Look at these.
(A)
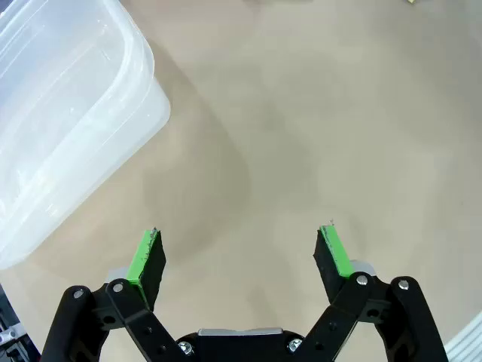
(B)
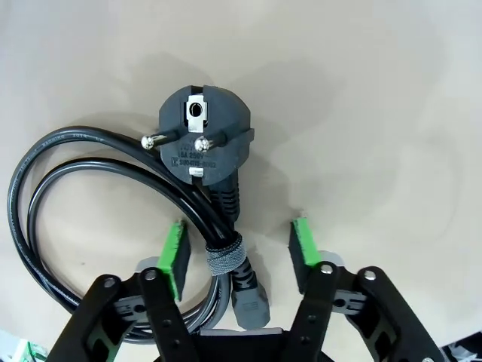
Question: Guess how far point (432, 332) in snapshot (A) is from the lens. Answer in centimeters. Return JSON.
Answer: {"answer_cm": 7}

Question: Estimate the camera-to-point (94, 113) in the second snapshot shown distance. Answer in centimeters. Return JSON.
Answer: {"answer_cm": 12}

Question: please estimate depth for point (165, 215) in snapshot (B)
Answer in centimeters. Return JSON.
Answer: {"answer_cm": 15}

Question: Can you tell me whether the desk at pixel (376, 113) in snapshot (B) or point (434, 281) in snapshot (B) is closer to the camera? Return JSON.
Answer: {"answer": "desk at pixel (376, 113) in snapshot (B)"}

